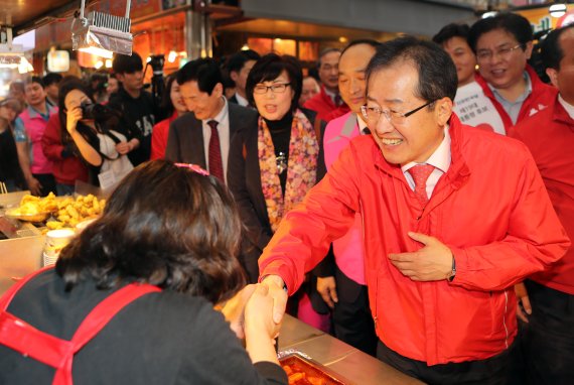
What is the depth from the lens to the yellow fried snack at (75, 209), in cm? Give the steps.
Edge pixels: (46, 225), (105, 200)
Physical size parallel to the image plane: about 33.8 cm
Size in pixels = sqrt((105 - 46)^2 + (225 - 200)^2) = 64 px
Focal length: about 540 px
Depth = focal length * physical size / size in pixels = 540 * 33.8 / 64 = 285.2 cm
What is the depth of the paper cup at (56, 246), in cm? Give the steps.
Edge pixels: (71, 228), (43, 266)
Physical size parallel to the image plane: about 18.6 cm
Size in pixels = sqrt((71 - 43)^2 + (266 - 228)^2) = 47 px
Depth = focal length * physical size / size in pixels = 540 * 18.6 / 47 = 213.7 cm
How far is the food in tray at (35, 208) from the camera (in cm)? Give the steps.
Edge pixels: (8, 209), (57, 207)
Physical size parallel to the image plane: about 25.9 cm
Size in pixels = sqrt((57 - 8)^2 + (209 - 207)^2) = 49 px
Depth = focal length * physical size / size in pixels = 540 * 25.9 / 49 = 285.4 cm
